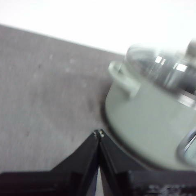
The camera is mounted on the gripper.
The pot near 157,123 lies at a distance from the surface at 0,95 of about 289 mm.
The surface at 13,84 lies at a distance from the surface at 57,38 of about 399 mm.
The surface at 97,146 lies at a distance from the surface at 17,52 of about 503 mm.
